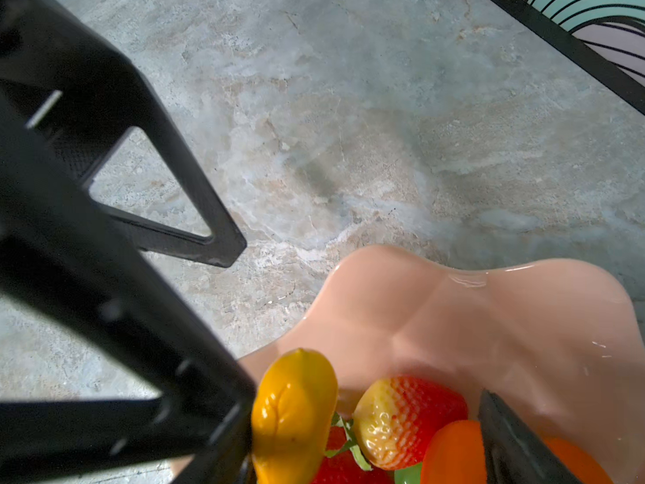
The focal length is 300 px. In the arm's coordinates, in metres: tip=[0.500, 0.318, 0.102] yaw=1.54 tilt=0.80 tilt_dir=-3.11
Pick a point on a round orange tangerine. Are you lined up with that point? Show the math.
Round orange tangerine: pixel (454, 477)
Where the gripper would land if lowered vertically: (373, 394)
Offset right in the image ≈ 0.031 m
Offset up in the image ≈ -0.024 m
Image right, in the arm's axes = (cos(yaw), sin(yaw)) = (cos(1.54), sin(1.54)) = (0.031, 1.000)
Image up, in the arm's axes = (-sin(yaw), cos(yaw)) = (-1.000, 0.031)
Move = offset right · image right + offset up · image up = 0.031 · (0.031, 1.000) + (-0.024) · (-1.000, 0.031) = (0.025, 0.030) m
New position = tip + move = (0.500, 0.318) + (0.025, 0.030) = (0.525, 0.348) m
Distance to move = √(0.025² + 0.030²) = 0.039 m
Lined up (within 0.02 m)? 0.039 ≥ 0.02, so no
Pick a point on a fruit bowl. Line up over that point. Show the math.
Fruit bowl: pixel (528, 331)
Where the gripper would land if lowered vertically: (373, 394)
Offset right in the image ≈ 0.076 m
Offset up in the image ≈ 0.027 m
Image right, in the arm's axes = (cos(yaw), sin(yaw)) = (cos(1.54), sin(1.54)) = (0.031, 1.000)
Image up, in the arm's axes = (-sin(yaw), cos(yaw)) = (-1.000, 0.031)
Move = offset right · image right + offset up · image up = 0.076 · (0.031, 1.000) + 0.027 · (-1.000, 0.031) = (-0.025, 0.077) m
New position = tip + move = (0.500, 0.318) + (-0.025, 0.077) = (0.475, 0.395) m
Distance to move = √((-0.025)² + 0.077²) = 0.081 m
Lined up before the move (within 0.02 m)? 0.081 ≥ 0.02, so no
